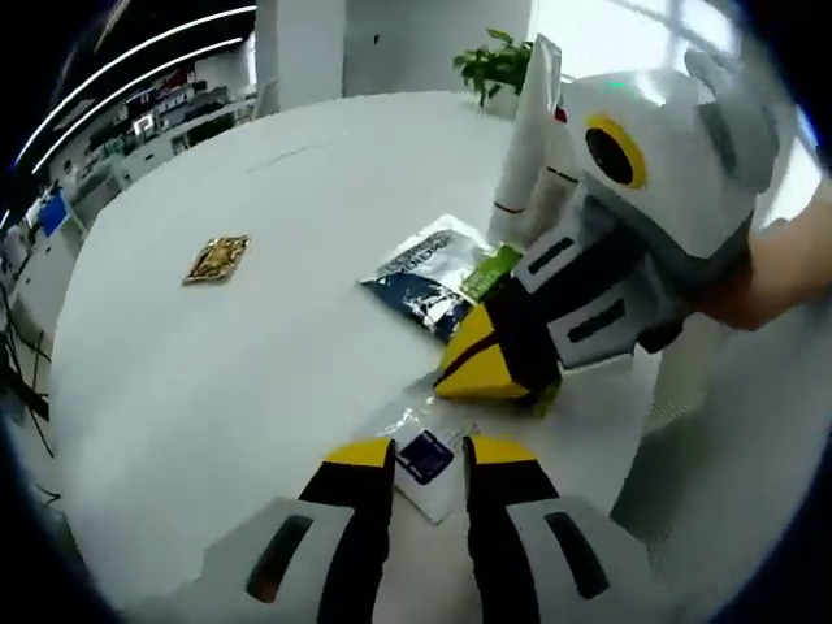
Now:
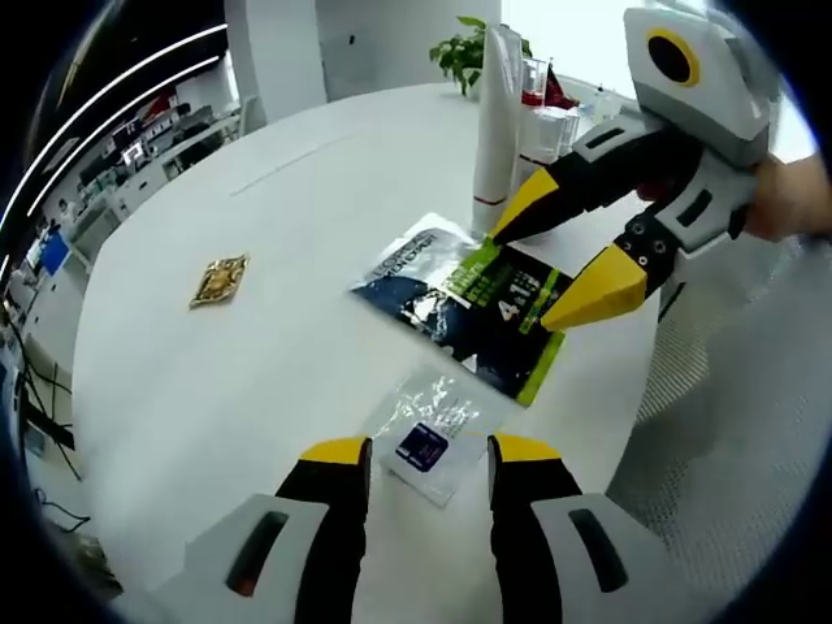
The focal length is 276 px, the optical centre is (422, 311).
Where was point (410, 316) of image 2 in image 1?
[422, 316]
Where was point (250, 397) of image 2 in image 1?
[240, 385]
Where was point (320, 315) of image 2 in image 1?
[325, 305]
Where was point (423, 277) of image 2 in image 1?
[437, 278]
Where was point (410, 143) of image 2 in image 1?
[427, 145]
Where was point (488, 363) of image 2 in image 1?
hidden
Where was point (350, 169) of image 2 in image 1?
[365, 163]
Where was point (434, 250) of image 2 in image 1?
[450, 252]
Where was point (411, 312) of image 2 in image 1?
[424, 312]
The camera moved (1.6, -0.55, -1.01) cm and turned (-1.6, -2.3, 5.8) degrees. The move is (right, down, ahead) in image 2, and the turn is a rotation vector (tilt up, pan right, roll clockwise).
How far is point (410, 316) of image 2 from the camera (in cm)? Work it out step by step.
In image 1: (422, 316)
Lens distortion: small
Corrected for the turn = (422, 316) rotated by (1.6, 2.3, -5.8) degrees = (433, 308)
Disparity in x = 433 - 410 = 23 px
Pixels from centre = 433 - 422 = 11 px
Depth = (focal length · move right - pixels from centre · move ahead) / disparity = (276 · 1.6 - 11 · (-1.01)) / 23 = (441.6 - (-11.11)) / 23 = 452.71 / 23 = 19.7 cm
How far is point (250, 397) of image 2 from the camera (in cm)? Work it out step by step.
In image 1: (240, 385)
Lens distortion: too large to triangulate
Estimated depth ≈ 15.6 cm
